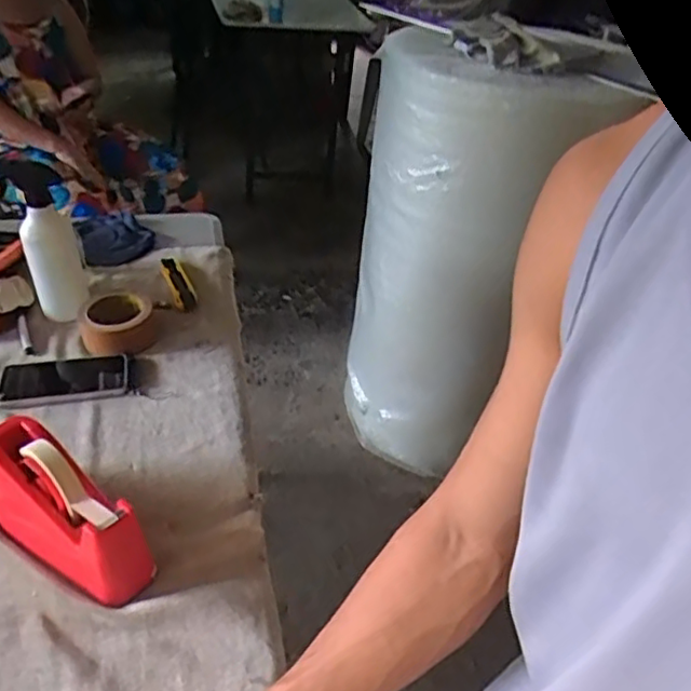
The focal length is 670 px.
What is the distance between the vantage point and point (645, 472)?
0.245 meters

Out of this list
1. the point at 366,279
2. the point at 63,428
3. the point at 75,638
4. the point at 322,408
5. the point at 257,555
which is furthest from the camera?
the point at 322,408

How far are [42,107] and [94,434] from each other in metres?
1.339

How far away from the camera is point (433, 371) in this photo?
1.577m

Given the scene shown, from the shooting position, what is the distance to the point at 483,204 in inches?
53.29

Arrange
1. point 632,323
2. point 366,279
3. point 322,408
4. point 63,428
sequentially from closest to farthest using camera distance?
point 632,323 → point 63,428 → point 366,279 → point 322,408

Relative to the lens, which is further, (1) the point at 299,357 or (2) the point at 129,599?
(1) the point at 299,357

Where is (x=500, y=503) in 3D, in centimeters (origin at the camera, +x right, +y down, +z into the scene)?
(9.1, 9.3, 39.4)

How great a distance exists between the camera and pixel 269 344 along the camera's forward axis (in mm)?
2213

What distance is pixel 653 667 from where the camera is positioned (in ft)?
0.808

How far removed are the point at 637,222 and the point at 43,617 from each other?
0.631m

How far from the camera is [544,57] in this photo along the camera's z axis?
1.279m

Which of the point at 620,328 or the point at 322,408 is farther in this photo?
the point at 322,408

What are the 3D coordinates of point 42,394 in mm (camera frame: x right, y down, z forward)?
(-399, 65, 885)

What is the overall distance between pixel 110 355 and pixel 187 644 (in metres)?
0.457

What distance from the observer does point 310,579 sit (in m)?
1.660

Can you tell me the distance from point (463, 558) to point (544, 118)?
1.068 meters

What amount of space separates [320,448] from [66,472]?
1.259 metres

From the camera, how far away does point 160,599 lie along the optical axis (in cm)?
64.9

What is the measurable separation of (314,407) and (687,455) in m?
1.812

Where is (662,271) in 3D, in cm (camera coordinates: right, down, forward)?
(11.2, -2.6, 23.8)

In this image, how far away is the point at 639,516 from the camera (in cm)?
25.1

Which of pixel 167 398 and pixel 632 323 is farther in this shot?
pixel 167 398
